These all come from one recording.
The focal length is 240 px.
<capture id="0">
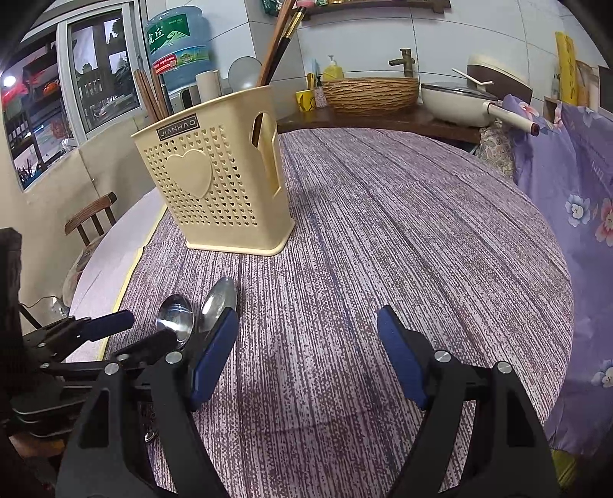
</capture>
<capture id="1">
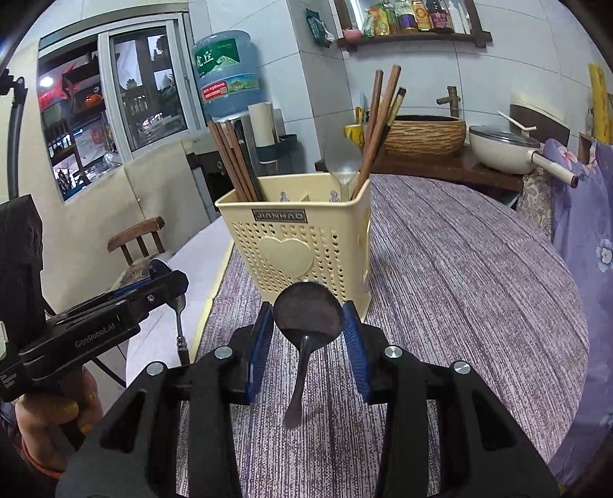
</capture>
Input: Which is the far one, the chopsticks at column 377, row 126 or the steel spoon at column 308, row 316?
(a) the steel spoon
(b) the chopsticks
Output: (b)
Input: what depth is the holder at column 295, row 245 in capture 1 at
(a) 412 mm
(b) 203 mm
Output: (b)
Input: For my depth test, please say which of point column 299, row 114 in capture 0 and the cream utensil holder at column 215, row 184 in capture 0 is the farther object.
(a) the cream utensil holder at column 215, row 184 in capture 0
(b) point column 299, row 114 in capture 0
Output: (b)
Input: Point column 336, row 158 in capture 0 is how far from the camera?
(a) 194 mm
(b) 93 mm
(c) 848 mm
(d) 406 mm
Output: (d)
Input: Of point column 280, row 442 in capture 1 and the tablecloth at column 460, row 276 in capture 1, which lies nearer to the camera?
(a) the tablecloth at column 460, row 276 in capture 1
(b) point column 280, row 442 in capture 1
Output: (b)
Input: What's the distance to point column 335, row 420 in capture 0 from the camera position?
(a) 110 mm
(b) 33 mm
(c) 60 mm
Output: (a)
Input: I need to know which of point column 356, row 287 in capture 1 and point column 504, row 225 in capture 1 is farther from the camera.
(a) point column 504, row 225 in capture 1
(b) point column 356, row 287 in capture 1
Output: (a)
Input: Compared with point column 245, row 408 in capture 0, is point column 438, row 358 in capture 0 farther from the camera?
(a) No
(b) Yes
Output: (a)
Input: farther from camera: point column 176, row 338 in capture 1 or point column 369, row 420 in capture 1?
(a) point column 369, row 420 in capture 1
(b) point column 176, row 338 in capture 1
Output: (b)
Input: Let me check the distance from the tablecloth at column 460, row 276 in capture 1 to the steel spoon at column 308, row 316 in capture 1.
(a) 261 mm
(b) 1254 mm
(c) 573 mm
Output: (a)
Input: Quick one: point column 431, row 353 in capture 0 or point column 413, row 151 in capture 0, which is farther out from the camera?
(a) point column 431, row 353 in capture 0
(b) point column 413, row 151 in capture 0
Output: (b)
